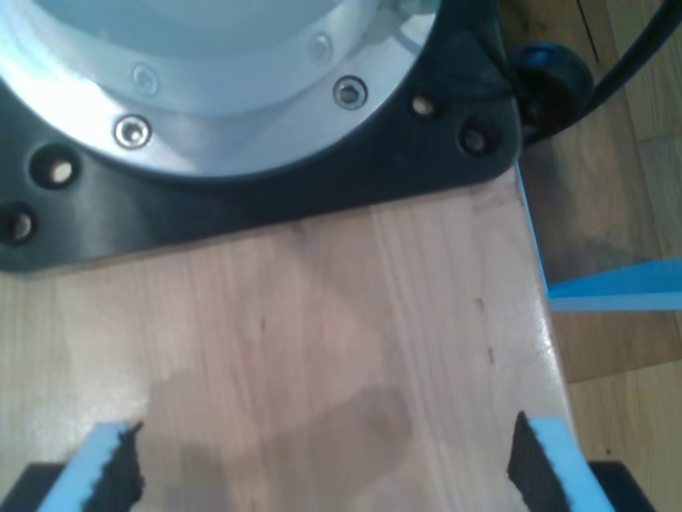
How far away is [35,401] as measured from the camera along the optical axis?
0.543 feet

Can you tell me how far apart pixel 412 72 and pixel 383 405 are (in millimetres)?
86

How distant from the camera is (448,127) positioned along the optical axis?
0.574 feet

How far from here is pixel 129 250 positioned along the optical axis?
165mm

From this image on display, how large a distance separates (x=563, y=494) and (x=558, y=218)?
41.47 inches

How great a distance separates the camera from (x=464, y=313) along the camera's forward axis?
177mm

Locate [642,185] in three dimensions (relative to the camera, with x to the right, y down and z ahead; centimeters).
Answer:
(50.8, -12.8, 111.1)

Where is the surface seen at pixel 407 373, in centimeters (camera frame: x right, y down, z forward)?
(1.8, 3.0, 17.5)

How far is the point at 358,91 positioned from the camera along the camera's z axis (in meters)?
0.15

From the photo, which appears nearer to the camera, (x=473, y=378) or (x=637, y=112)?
(x=473, y=378)

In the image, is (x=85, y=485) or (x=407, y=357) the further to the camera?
(x=407, y=357)

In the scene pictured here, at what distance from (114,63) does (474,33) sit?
0.10m

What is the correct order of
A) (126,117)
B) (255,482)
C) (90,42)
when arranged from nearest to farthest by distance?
1. (90,42)
2. (126,117)
3. (255,482)

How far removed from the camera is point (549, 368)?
0.585 feet

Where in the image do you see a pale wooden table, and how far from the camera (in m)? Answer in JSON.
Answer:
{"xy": [352, 320], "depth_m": 0.174}

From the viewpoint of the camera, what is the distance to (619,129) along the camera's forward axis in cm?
111.1

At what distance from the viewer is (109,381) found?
0.550ft

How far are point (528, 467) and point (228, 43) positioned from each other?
0.287 feet
